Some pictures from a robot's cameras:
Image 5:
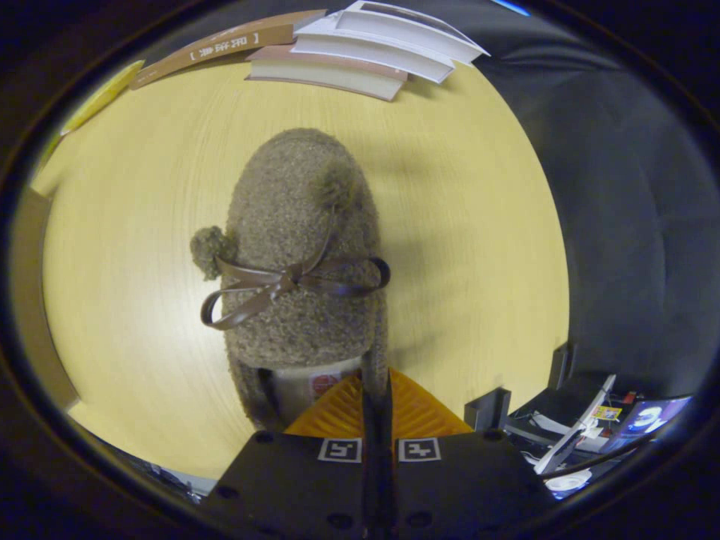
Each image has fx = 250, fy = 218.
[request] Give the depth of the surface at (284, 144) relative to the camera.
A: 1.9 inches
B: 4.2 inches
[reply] B
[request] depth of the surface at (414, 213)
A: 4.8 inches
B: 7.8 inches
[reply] B
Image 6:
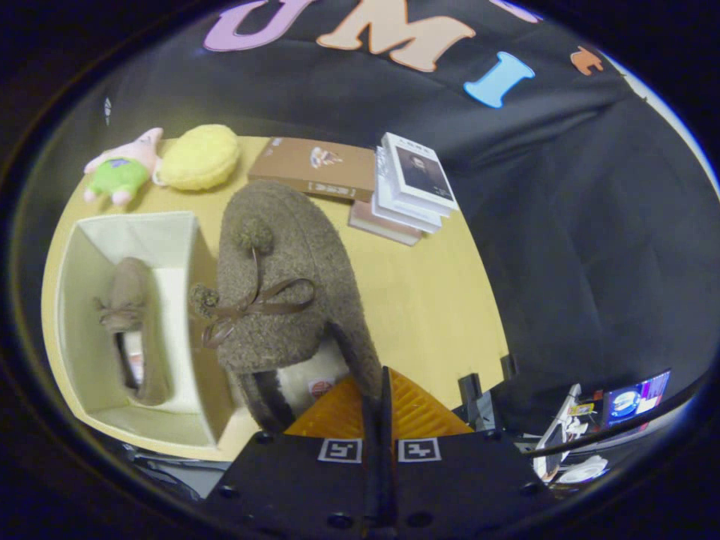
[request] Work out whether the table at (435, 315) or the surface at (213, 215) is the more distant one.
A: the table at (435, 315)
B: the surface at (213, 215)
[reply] A
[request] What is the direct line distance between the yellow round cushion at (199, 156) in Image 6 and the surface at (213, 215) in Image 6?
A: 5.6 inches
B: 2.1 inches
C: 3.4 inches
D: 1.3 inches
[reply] A
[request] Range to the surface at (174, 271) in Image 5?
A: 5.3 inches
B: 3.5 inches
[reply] A
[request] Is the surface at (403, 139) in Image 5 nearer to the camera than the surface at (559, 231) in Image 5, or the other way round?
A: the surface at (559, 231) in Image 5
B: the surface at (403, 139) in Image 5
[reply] B
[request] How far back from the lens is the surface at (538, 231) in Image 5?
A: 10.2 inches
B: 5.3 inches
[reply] A
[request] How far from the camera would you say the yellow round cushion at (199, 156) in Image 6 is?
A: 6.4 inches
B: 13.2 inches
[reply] B
